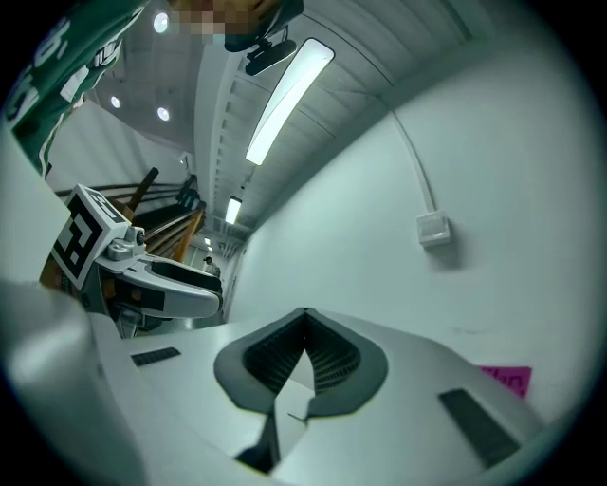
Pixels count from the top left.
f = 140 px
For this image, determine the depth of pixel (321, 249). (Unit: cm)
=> I'd estimate 76.5 cm.
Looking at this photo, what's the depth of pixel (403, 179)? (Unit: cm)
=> 46.3 cm or so.
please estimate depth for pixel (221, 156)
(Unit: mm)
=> Estimated at 1615 mm.
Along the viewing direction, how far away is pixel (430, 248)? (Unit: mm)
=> About 326 mm from the camera.
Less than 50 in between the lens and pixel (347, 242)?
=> Yes
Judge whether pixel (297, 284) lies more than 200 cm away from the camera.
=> No
